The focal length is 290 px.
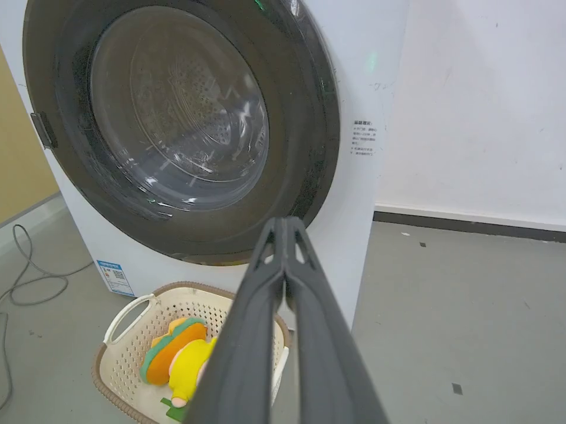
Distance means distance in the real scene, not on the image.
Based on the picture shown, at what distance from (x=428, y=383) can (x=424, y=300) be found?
0.223 metres

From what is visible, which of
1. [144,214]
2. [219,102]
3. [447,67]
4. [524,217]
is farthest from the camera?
[524,217]

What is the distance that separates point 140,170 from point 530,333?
91.7 cm

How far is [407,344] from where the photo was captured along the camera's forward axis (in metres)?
0.644

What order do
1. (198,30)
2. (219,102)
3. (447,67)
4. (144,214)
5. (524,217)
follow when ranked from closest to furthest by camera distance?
(198,30), (219,102), (144,214), (447,67), (524,217)

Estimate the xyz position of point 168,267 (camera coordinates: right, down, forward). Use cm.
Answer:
(-24.7, 12.1, 62.4)

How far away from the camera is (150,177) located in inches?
20.91

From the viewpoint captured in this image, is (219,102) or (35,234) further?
(35,234)

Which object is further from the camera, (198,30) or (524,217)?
(524,217)

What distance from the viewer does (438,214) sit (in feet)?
3.126

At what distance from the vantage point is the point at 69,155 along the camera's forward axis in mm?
480

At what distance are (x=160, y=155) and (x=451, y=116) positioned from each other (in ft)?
2.487

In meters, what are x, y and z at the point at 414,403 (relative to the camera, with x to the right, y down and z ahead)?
(0.249, 0.362, 0.542)

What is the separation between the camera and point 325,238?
480 millimetres

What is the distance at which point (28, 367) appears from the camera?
23.82 inches

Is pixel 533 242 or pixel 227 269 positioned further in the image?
pixel 533 242

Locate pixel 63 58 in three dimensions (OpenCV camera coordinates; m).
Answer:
(-0.319, -0.223, 0.401)

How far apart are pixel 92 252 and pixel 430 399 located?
0.779m

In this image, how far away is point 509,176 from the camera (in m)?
0.846

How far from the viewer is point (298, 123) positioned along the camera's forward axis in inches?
13.87

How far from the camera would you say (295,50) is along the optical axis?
30.5cm

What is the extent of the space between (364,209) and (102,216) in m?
0.515

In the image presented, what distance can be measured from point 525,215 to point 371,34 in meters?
0.908
